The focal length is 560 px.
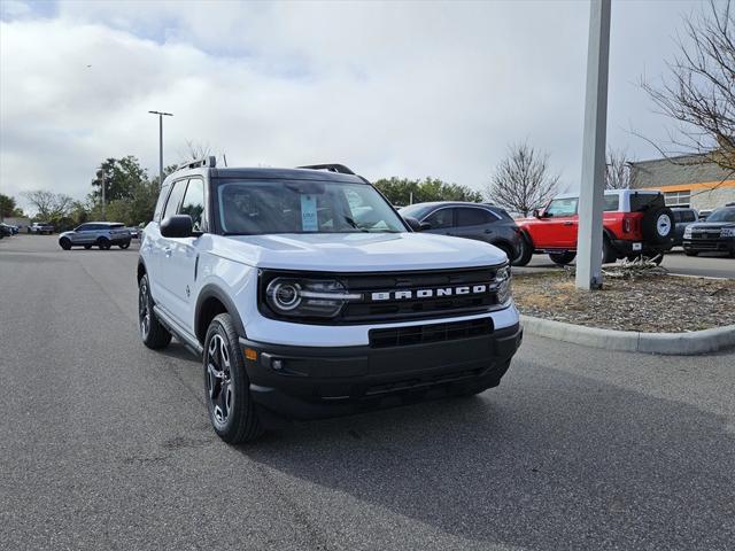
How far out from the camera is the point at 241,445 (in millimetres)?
3486

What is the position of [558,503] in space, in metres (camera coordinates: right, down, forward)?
(0.96, 1.15, 2.80)

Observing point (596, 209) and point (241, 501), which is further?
point (596, 209)

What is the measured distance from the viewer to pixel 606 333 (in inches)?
241

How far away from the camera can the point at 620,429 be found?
377cm

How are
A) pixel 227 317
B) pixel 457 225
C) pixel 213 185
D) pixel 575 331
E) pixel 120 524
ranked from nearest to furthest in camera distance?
pixel 120 524
pixel 227 317
pixel 213 185
pixel 575 331
pixel 457 225

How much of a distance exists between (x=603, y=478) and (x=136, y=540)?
2.41 m

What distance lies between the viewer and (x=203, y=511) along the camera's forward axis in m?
2.74

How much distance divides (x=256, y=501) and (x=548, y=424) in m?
2.10

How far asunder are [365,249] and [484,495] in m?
1.53

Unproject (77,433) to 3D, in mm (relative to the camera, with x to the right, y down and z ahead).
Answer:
(-1946, 1060, 3732)

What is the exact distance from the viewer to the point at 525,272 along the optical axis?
12.8 meters

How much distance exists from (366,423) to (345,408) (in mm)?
825

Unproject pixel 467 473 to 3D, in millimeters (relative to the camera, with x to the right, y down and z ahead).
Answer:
(565, 1115, 3129)

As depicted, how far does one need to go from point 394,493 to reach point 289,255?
55.6 inches

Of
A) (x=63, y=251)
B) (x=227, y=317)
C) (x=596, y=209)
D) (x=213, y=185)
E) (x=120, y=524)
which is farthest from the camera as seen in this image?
(x=63, y=251)

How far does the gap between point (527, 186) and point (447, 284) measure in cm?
3785

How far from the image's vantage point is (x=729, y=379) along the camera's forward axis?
16.2ft

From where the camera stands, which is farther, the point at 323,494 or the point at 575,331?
the point at 575,331

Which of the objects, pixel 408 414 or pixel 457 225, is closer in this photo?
pixel 408 414

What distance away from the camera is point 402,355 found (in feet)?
10.1

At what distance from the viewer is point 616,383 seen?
15.8 feet

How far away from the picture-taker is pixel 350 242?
3.69 meters
